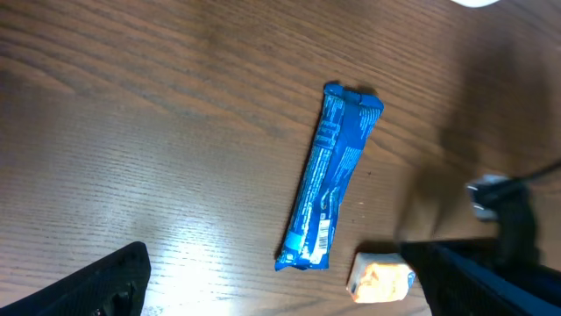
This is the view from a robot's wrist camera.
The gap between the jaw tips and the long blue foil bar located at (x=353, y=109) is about 20 centimetres.
